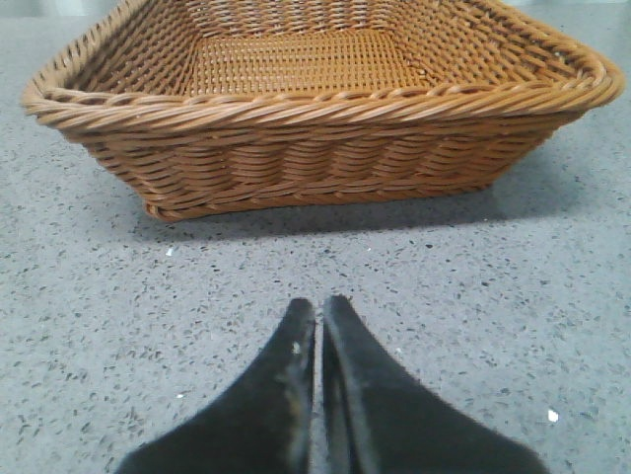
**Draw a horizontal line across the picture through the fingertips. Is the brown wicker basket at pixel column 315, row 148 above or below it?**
Above

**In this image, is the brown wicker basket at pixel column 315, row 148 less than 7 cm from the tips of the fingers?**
Nope

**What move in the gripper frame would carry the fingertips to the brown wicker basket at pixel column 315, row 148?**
Right by 0.2 cm, up by 2.8 cm, forward by 10.1 cm

